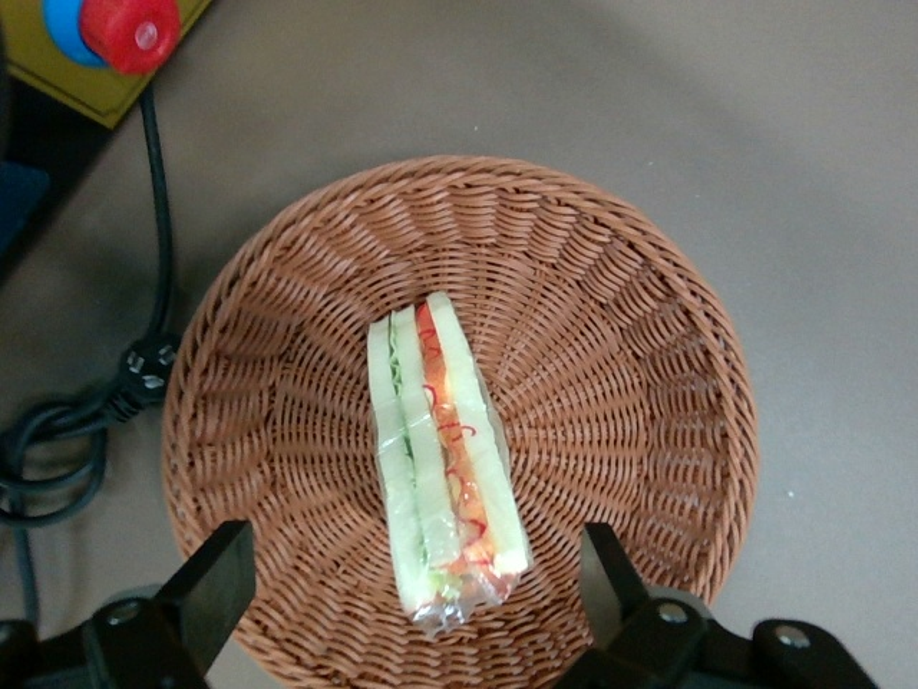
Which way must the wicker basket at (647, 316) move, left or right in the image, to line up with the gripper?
Left
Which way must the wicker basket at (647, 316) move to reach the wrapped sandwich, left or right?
Left
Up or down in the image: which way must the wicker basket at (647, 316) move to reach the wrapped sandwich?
Down
